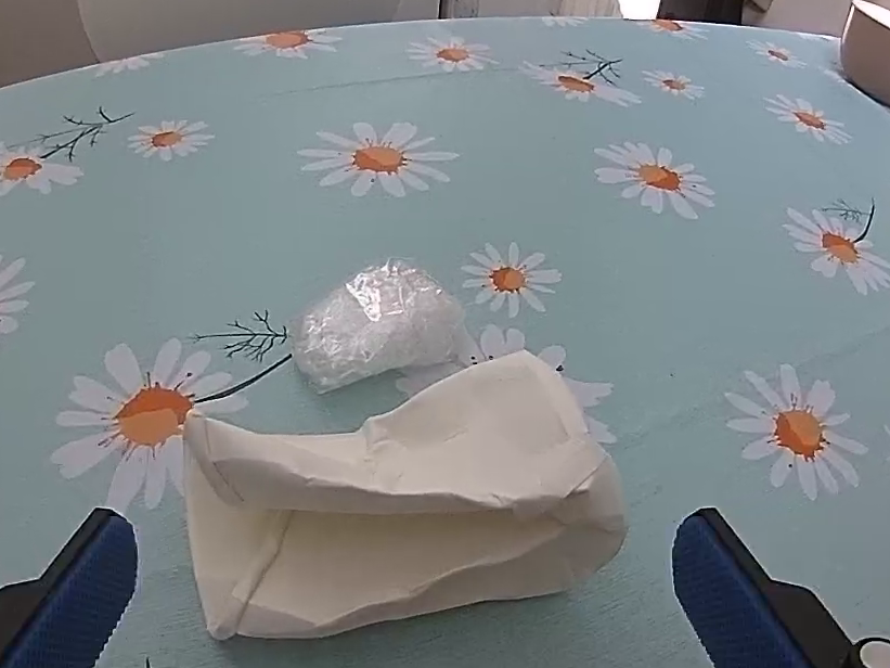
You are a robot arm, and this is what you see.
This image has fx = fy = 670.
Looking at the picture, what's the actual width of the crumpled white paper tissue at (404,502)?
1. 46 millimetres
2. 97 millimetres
1.
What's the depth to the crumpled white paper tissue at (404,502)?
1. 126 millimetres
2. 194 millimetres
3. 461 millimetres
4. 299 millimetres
1.
